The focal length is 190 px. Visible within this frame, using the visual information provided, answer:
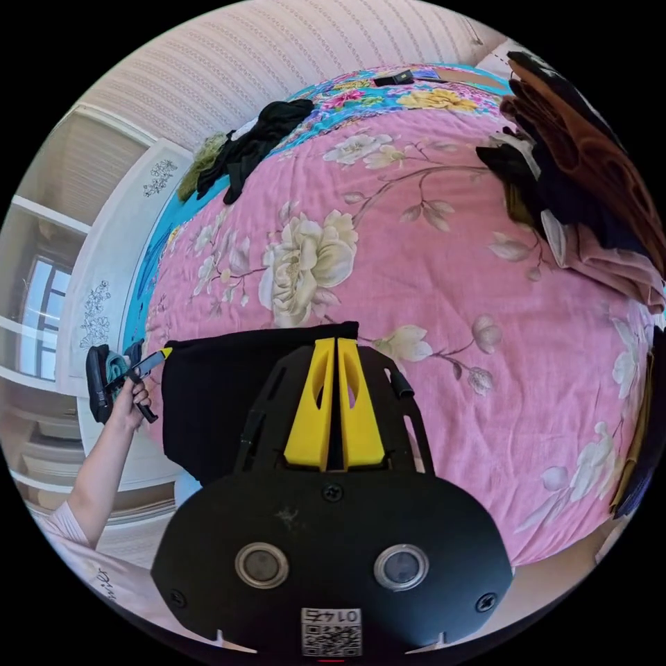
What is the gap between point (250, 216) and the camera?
318 millimetres

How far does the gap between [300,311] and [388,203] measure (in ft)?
0.573

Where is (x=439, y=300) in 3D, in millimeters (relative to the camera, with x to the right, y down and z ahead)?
(98, -37, 164)

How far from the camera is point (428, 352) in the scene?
0.159 meters

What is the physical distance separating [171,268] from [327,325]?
0.624 metres

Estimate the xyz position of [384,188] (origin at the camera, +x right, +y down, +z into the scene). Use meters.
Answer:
(0.066, -0.198, 0.204)

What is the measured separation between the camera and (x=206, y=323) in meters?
0.322

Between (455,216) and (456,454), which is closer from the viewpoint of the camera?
(456,454)

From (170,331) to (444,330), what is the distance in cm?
55.9

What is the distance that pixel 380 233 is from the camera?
0.200 metres

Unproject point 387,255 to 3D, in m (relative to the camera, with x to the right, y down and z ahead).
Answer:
(0.057, -0.091, 0.193)

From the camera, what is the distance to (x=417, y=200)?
0.185 metres

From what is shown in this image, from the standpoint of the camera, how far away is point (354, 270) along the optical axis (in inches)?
8.12

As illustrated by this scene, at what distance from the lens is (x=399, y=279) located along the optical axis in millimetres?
184

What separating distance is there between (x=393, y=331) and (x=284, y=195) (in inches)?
12.00

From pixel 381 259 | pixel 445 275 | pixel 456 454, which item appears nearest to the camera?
pixel 456 454

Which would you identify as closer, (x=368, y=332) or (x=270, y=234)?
(x=368, y=332)

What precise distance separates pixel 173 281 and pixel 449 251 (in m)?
0.654

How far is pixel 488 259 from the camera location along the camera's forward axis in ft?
0.485

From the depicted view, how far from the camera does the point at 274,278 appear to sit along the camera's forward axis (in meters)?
0.268

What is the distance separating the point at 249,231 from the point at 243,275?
0.310 ft

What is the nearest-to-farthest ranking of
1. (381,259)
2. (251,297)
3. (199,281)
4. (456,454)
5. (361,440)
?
1. (361,440)
2. (456,454)
3. (381,259)
4. (251,297)
5. (199,281)
